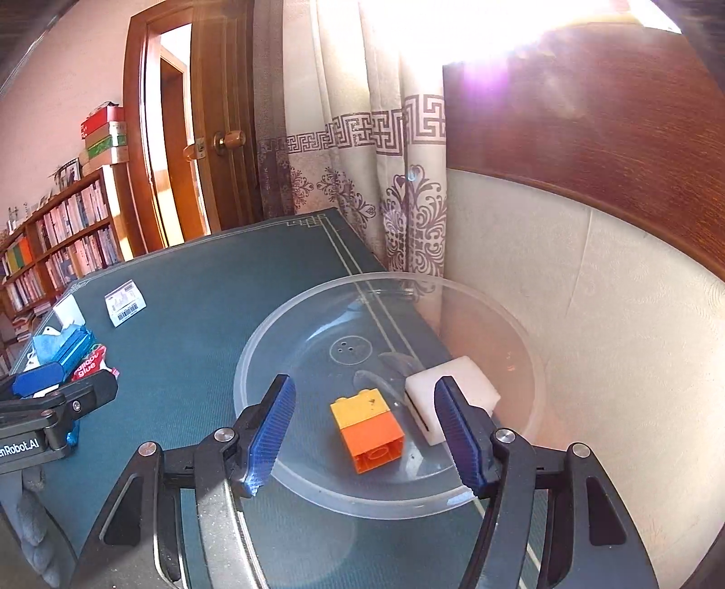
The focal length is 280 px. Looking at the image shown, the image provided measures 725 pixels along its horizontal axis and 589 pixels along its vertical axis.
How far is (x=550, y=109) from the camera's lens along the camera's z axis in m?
0.108

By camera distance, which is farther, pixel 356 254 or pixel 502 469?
pixel 356 254

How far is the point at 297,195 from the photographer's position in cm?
68.5

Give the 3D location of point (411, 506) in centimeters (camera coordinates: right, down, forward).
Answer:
(2.3, 9.4, 10.5)

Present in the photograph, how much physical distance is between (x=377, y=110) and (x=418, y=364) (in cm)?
25.3

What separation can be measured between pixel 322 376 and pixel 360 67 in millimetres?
382

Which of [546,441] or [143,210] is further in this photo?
[143,210]

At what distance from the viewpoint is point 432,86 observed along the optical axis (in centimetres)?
18.5

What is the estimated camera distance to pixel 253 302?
319 millimetres

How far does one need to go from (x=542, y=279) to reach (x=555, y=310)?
0.026m

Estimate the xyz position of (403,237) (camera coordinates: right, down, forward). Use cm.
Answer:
(4.4, -7.6, 29.9)

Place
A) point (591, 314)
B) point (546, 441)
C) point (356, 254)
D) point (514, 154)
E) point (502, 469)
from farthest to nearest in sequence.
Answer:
point (356, 254) → point (546, 441) → point (514, 154) → point (591, 314) → point (502, 469)

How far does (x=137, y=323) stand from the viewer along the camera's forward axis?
29.4 cm

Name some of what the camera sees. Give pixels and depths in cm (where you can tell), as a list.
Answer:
- clear plastic bowl (534,385)
- curtain (408,204): 27.0 cm

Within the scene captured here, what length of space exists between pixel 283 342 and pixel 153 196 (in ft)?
4.885

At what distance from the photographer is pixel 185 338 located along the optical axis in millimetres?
268

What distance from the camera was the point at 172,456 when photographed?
0.205 feet

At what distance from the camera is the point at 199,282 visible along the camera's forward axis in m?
0.372
